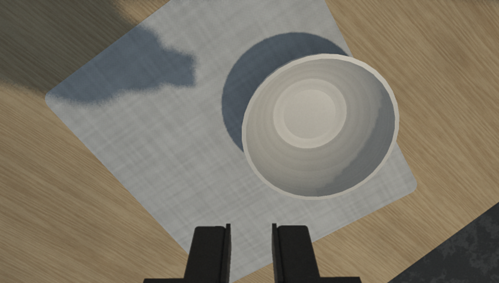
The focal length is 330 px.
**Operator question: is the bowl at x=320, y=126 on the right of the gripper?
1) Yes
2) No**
1)

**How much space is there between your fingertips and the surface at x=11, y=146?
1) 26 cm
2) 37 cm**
1)

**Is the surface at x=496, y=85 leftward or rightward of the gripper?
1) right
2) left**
1)

